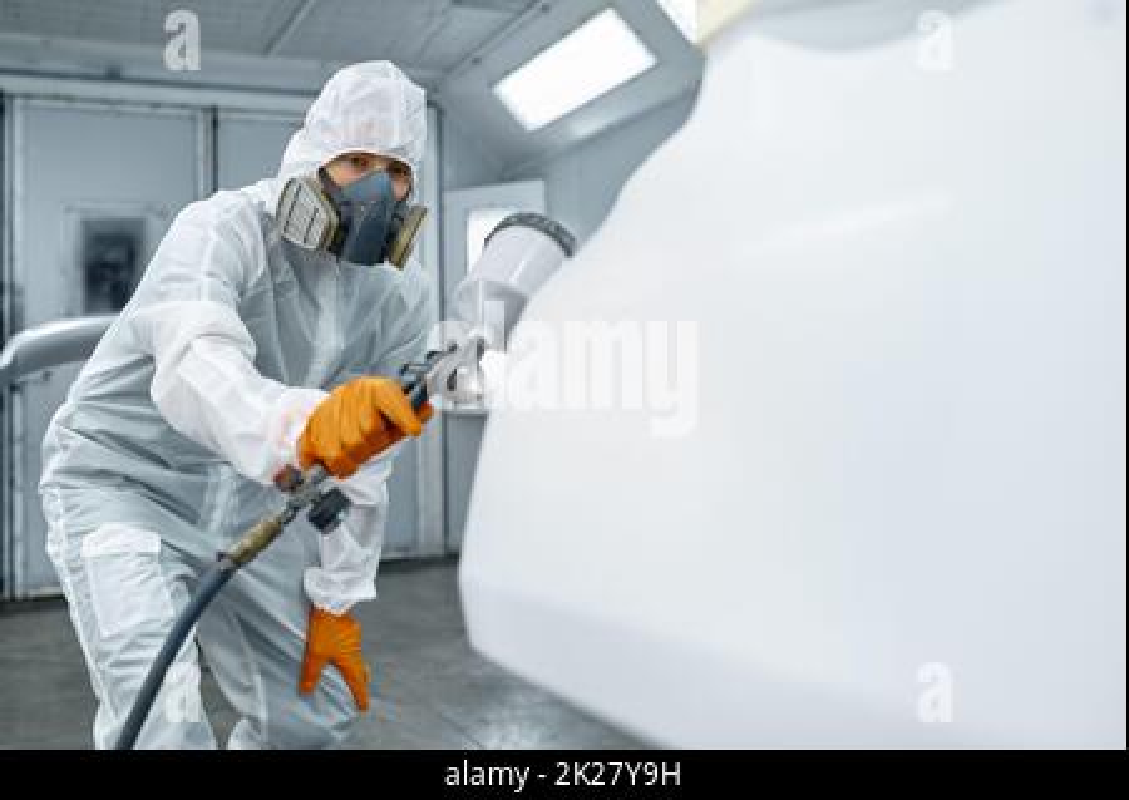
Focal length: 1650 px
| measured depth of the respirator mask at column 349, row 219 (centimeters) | 209 |
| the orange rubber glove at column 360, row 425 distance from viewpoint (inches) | 66 |
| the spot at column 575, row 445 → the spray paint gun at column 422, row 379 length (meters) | 0.56 |
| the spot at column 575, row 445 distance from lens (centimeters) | 117 |
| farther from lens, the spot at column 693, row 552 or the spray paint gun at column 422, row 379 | spray paint gun at column 422, row 379 |
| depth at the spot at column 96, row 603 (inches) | 80 |
